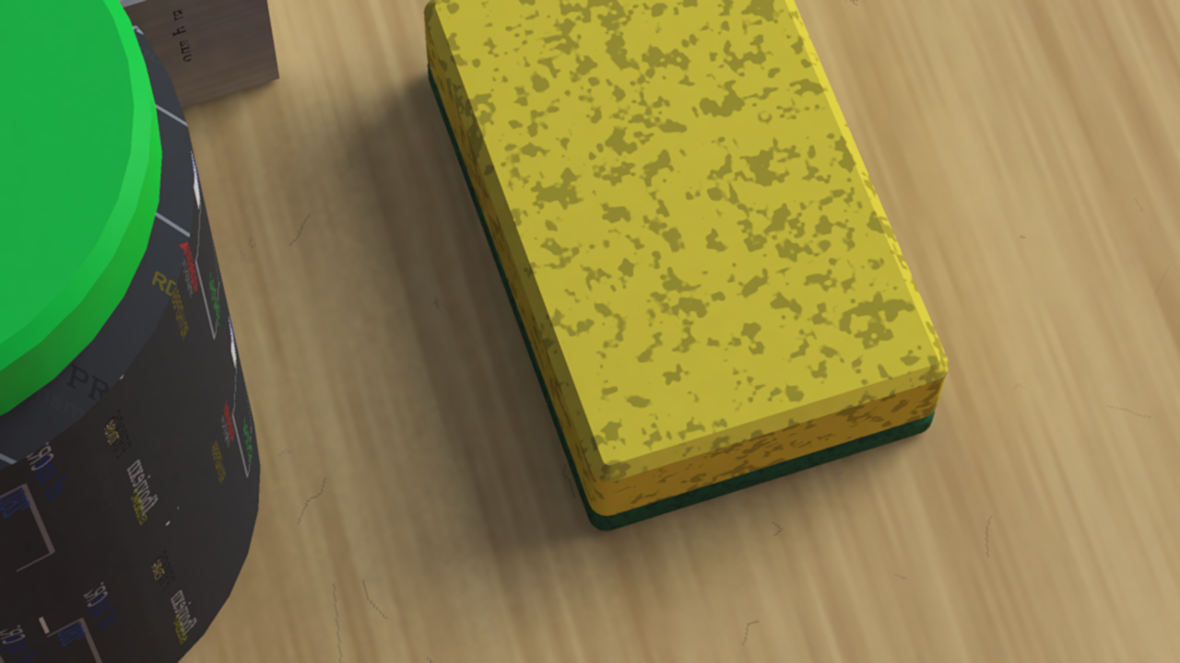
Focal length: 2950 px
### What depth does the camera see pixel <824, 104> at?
I'd estimate 49.3 cm.

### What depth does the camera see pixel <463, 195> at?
I'd estimate 51.3 cm.

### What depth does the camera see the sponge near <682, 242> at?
I'd estimate 48.2 cm.

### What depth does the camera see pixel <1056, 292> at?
I'd estimate 50.7 cm.

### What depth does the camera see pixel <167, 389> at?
I'd estimate 39.8 cm.

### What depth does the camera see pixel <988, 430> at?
I'd estimate 49.6 cm.

